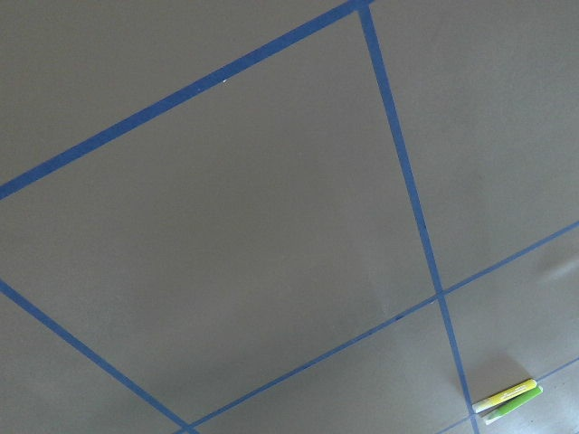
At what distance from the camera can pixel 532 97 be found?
0.437 metres

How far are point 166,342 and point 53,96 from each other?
0.292 meters

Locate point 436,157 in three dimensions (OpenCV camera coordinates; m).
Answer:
(0.156, -0.065, 0.446)

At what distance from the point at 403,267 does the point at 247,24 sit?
339 millimetres

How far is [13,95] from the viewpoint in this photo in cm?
30.8

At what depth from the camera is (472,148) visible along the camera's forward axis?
0.453 meters

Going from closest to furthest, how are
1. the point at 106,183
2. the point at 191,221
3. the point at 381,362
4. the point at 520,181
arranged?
the point at 106,183
the point at 191,221
the point at 520,181
the point at 381,362

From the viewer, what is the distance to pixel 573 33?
16.04 inches

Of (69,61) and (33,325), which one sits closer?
(69,61)

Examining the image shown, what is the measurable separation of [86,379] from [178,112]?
33.6cm

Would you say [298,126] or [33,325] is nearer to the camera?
[298,126]

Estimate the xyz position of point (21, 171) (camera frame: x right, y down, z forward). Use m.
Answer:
(-0.217, -0.038, 0.339)

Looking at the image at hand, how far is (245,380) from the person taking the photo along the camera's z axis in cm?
56.3

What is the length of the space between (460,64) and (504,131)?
10.4 centimetres

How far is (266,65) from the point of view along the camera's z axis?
347mm

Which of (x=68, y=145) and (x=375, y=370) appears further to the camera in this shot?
(x=375, y=370)

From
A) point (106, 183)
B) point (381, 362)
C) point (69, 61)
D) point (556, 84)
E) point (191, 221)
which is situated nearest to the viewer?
point (69, 61)

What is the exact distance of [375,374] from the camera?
0.642 metres

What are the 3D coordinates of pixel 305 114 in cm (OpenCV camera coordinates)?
(1.4, -9.4, 37.9)

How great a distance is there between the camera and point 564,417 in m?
0.957

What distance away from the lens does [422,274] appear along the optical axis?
0.543 metres

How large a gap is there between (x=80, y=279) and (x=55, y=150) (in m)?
0.136

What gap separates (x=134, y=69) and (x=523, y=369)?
0.808m
